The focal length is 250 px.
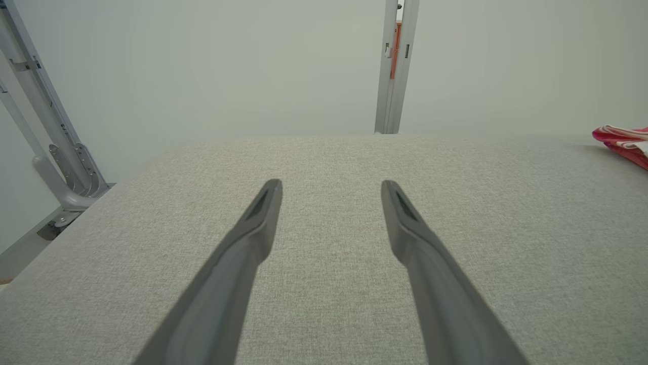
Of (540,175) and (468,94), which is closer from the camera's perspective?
(540,175)

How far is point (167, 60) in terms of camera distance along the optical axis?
0.68 m

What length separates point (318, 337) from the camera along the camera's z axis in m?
0.18

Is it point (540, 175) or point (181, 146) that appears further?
point (181, 146)

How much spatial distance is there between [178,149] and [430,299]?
1.641 feet

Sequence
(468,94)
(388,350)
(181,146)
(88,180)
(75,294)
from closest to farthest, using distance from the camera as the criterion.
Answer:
(388,350)
(75,294)
(181,146)
(468,94)
(88,180)

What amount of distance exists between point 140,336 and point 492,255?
304 millimetres

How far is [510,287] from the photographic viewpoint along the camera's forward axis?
205 mm

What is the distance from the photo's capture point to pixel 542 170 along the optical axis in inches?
13.79

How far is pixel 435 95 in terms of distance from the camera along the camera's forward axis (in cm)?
73.9

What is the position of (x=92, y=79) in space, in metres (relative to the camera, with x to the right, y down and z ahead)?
(-0.680, -0.277, 0.693)

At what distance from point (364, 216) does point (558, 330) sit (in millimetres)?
180

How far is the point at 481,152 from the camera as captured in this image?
0.40 metres

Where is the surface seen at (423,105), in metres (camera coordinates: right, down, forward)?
(0.304, -0.209, 0.756)

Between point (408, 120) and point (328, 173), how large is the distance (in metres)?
0.53

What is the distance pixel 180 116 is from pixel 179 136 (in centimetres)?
6.7

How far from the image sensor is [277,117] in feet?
2.54

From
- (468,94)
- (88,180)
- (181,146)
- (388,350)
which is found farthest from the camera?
(88,180)

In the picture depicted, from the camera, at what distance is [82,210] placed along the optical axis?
75.0cm

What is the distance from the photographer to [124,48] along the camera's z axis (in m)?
0.66

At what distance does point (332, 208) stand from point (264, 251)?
0.674 ft

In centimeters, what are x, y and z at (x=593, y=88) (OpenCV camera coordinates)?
(84.0, -26.8, 73.2)
